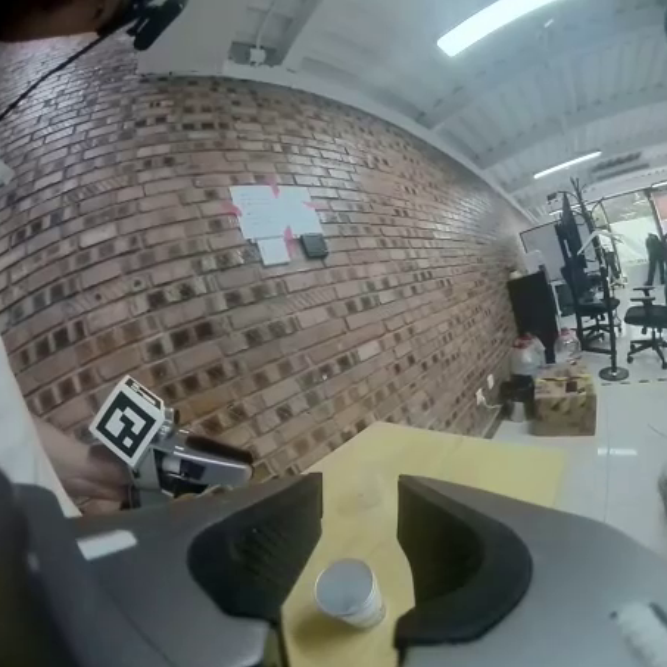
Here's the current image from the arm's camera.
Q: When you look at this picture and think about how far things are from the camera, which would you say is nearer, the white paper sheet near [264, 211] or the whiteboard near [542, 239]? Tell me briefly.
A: Pretty sure it's the white paper sheet.
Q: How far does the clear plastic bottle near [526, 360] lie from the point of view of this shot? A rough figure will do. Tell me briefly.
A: The camera is 161 centimetres from the clear plastic bottle near [526, 360].
